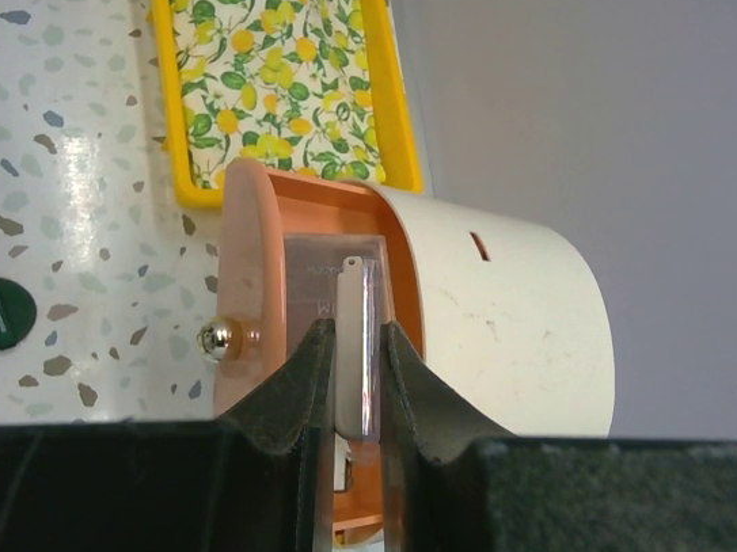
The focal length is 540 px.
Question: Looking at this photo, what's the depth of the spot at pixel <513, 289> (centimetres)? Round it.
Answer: 31

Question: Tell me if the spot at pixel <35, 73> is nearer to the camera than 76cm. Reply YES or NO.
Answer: YES

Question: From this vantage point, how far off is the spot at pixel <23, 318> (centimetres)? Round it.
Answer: 38

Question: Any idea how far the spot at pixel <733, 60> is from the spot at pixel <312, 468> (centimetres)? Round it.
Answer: 44

